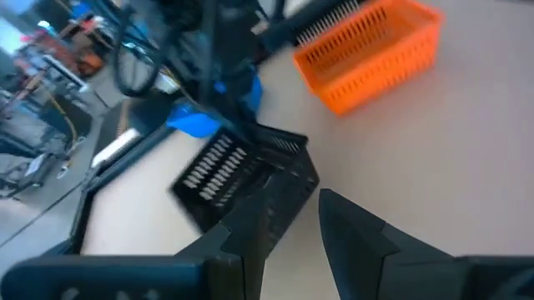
Is the black basket at x=236, y=170 further left than the gripper is?
A) No B) Yes
B) Yes
Suppose you drive the end effector forward by 30 cm. Would you still come up short of the black basket at x=236, y=170?
A) No B) Yes
A) No
